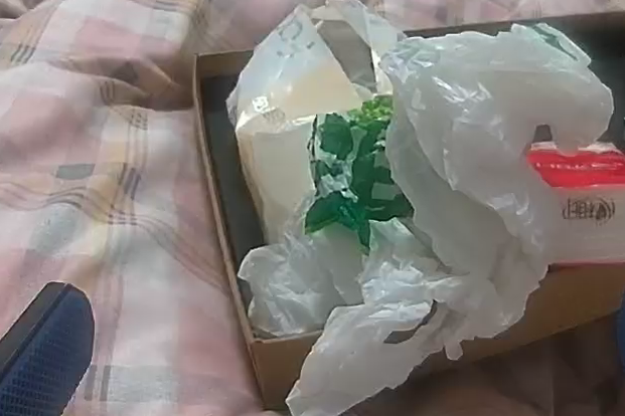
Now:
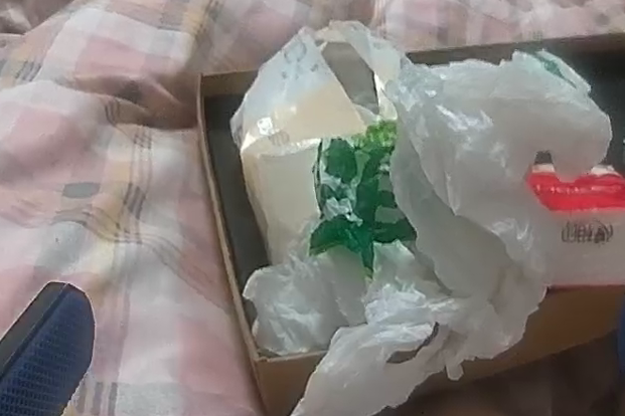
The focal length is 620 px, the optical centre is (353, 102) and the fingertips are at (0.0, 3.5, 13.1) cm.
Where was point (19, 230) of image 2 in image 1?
[12, 213]
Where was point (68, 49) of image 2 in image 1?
[64, 31]
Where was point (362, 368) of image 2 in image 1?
[359, 348]
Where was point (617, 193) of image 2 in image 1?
[618, 169]
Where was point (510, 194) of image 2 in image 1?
[509, 169]
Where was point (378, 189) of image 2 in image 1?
[375, 165]
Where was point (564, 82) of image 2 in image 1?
[563, 54]
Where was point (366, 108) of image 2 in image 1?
[364, 86]
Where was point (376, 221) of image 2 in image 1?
[373, 198]
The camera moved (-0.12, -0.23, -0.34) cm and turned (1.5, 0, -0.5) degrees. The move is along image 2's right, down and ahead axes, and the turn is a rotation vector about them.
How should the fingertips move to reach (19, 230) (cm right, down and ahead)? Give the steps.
In image 1: (12, 213)
Lens distortion: too large to triangulate
Estimated depth ≈ 17.5 cm
Right of the camera ≈ -10.7 cm
Down from the camera ≈ 4.1 cm
Offset = (right, down, depth) - fingertips = (-10.7, 4.1, 17.5) - (0.0, 3.5, 13.1) = (-10.7, 0.6, 4.4) cm
Is that point where the fingertips would close? no
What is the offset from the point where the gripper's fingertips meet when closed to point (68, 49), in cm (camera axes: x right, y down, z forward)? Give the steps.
In image 1: (64, 31)
Lens distortion: too large to triangulate
Estimated depth ≈ 30.6 cm
Right of the camera ≈ -15.2 cm
Down from the camera ≈ -2.8 cm
Offset = (right, down, depth) - fingertips = (-15.2, -2.8, 30.6) - (0.0, 3.5, 13.1) = (-15.2, -6.3, 17.5) cm
Is that point where the fingertips would close? no
